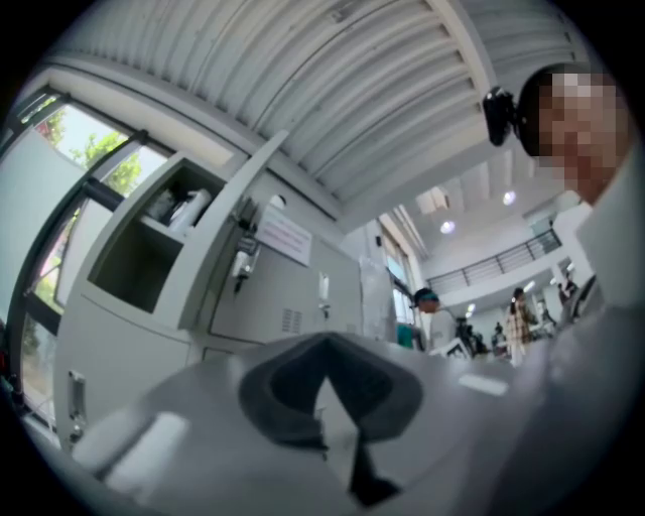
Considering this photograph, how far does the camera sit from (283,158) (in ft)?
4.079

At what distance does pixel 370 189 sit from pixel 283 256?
1.410m

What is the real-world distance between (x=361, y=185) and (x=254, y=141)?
1139 millimetres

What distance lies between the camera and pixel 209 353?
0.241 m

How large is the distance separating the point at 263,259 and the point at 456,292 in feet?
23.351

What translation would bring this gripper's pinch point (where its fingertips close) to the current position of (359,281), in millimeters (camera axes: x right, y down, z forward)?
(179, 65, 665)

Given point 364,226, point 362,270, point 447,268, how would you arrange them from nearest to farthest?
point 362,270, point 364,226, point 447,268

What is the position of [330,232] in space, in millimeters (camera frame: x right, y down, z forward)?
(71, -288, 1604)

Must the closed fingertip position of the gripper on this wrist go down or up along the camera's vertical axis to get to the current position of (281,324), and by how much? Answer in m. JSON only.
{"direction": "down", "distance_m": 0.126}

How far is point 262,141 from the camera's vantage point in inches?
43.62

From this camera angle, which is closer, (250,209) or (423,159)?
(250,209)

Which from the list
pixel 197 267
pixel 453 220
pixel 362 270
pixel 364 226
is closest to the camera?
pixel 197 267

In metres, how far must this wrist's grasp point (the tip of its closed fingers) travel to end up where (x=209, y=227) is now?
0.142

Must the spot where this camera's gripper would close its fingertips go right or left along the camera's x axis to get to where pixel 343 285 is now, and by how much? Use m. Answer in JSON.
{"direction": "right", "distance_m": 0.079}

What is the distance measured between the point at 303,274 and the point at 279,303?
0.140 metres

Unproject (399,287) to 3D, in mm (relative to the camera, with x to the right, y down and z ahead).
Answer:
(1991, 751, 3688)

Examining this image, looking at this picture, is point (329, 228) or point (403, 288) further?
point (403, 288)

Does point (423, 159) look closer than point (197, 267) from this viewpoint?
No

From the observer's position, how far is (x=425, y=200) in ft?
13.719

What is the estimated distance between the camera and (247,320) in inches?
12.98

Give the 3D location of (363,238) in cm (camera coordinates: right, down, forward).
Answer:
(59.8, -31.2, 221.9)

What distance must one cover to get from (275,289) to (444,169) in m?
1.600

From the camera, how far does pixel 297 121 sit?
1013 mm

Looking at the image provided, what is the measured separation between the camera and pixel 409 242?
5313 millimetres

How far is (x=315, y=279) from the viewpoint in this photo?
0.550 metres

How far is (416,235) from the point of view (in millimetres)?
5058

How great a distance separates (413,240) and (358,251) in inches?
182.11
